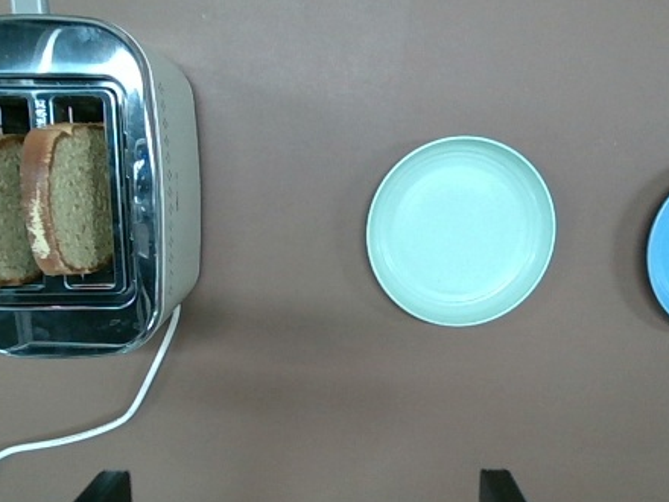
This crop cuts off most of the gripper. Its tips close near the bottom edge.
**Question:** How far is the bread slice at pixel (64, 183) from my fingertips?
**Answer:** Estimated at 313 millimeters.

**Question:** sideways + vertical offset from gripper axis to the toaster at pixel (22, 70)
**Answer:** Move the gripper 214 millimeters left and 171 millimeters up.

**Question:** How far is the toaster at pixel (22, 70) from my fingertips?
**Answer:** Estimated at 374 millimeters.

